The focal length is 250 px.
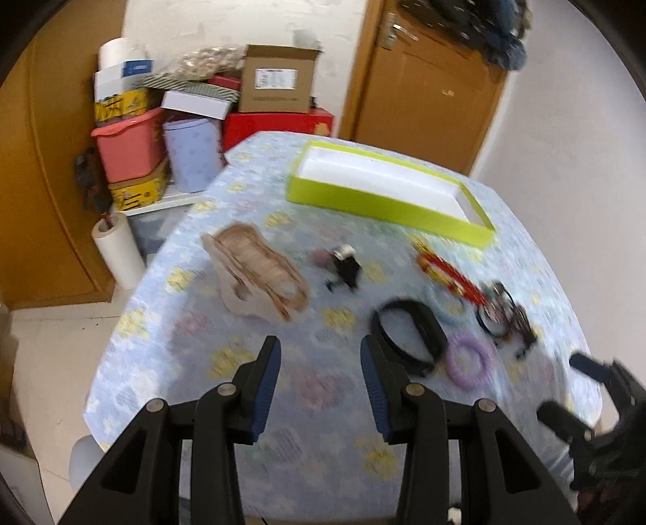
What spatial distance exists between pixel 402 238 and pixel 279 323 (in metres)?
0.17

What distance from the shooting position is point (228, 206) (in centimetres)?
25.9

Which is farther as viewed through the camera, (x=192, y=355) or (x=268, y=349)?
(x=192, y=355)

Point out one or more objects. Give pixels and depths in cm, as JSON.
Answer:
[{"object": "black wristband", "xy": [408, 335], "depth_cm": 18.4}]

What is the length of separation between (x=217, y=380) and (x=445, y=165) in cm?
149.5

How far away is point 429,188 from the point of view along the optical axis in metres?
0.38

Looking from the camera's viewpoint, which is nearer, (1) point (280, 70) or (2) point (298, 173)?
(2) point (298, 173)

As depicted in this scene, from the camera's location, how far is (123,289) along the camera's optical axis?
703 millimetres

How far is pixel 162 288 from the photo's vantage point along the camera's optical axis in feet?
0.58

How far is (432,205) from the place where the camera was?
1.116ft

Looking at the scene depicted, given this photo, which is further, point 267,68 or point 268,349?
point 267,68

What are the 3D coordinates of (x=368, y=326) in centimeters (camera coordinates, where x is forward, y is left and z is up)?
(18.5, -3.7, -3.8)

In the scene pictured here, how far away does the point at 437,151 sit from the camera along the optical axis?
110.8 cm

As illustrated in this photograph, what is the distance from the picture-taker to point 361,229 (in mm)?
265

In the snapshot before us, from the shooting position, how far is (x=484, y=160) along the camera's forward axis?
119.3 centimetres

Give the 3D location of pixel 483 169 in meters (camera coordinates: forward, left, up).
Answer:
(1.235, -1.057, 0.693)

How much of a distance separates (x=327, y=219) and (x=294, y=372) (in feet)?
0.56

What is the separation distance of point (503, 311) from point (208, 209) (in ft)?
1.13
